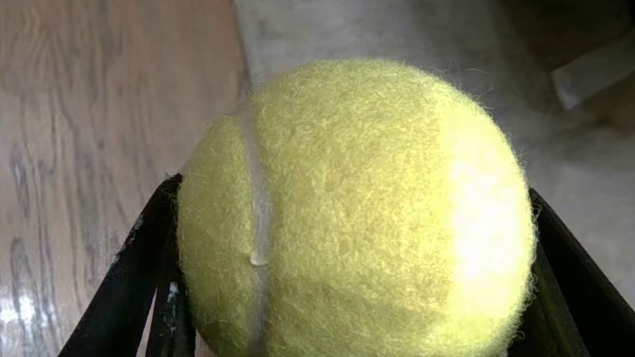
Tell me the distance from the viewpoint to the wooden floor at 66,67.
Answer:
From where the picture was taken, the wooden floor at 66,67 is about 80.2 cm away.
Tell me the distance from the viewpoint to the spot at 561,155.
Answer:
From where the picture was taken, the spot at 561,155 is about 108.3 cm away.
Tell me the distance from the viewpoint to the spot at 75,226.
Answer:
From where the picture was taken, the spot at 75,226 is about 77.5 cm away.
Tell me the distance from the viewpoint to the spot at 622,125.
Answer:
From where the picture was taken, the spot at 622,125 is about 114.7 cm away.
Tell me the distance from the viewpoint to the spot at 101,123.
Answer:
From where the picture was taken, the spot at 101,123 is about 80.7 cm away.
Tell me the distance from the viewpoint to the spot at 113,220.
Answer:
From where the picture was taken, the spot at 113,220 is about 79.3 cm away.
